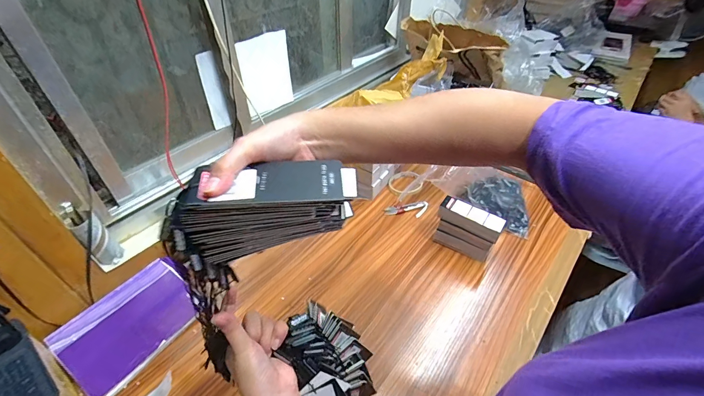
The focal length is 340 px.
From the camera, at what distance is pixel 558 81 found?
50.15 inches

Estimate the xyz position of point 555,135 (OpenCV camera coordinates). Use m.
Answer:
(0.166, -0.051, 0.276)

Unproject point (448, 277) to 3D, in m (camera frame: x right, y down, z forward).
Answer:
(0.193, 0.159, 0.674)

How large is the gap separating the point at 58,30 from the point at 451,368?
35.09 inches

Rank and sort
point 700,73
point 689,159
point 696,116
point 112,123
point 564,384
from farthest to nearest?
1. point 700,73
2. point 696,116
3. point 112,123
4. point 564,384
5. point 689,159

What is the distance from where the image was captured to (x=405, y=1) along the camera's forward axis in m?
1.05

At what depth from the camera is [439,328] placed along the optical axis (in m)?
0.59

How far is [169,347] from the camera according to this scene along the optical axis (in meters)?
0.57

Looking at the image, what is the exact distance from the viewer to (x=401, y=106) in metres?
0.32

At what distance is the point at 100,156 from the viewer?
0.58 m

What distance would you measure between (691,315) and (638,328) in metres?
0.04

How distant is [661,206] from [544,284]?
19.80 inches

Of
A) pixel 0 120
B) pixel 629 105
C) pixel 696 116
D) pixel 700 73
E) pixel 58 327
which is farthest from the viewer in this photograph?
pixel 700 73

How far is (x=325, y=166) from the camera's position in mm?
286

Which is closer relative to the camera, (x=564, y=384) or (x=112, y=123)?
(x=564, y=384)

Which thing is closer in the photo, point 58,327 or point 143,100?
point 58,327

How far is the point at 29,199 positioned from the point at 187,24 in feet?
1.54

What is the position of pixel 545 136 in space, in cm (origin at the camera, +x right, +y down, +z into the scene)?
(16.2, -5.1, 28.2)

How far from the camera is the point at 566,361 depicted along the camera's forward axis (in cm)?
25.2

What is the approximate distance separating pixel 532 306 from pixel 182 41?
0.89 meters

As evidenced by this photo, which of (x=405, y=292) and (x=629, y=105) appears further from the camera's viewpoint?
(x=629, y=105)

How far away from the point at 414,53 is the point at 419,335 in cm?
84.1

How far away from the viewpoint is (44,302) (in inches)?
20.83
